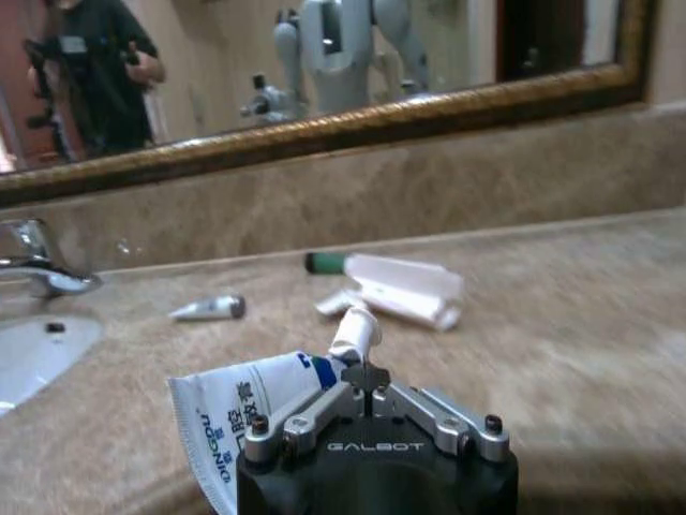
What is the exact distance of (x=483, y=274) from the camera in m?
0.483

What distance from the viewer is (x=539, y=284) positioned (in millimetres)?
437

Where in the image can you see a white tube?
(281, 396)

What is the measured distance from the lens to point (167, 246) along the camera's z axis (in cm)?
70.1

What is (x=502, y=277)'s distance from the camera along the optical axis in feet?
1.536

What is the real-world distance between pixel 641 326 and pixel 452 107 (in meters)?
0.333

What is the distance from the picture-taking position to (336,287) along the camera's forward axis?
0.521m

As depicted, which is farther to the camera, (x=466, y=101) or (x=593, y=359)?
(x=466, y=101)

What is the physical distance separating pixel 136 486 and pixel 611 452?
36.9 centimetres

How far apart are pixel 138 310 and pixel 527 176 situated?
65.5 centimetres

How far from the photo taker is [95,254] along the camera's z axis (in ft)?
2.408

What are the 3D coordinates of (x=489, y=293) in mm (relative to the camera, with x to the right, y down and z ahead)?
(182, 28, 440)

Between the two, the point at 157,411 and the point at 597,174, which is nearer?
the point at 157,411

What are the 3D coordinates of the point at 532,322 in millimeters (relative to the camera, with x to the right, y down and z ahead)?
(203, 48, 378)

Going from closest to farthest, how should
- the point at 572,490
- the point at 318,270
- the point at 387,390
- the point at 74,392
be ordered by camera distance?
the point at 387,390, the point at 572,490, the point at 74,392, the point at 318,270

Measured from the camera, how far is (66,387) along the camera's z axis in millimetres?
411

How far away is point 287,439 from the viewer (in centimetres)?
12.8

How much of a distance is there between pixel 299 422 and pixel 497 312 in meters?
0.331
